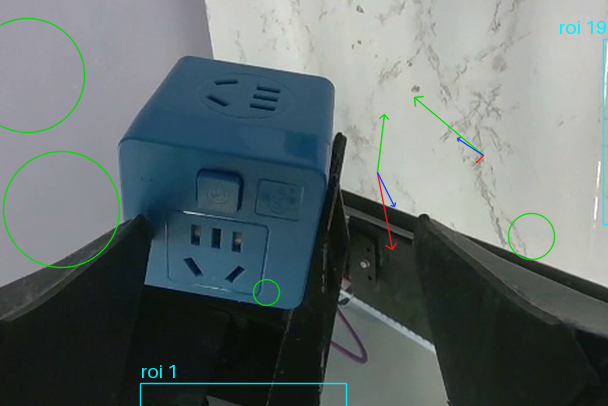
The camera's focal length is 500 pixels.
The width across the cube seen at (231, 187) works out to 6 cm.
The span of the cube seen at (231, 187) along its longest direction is 8 cm.
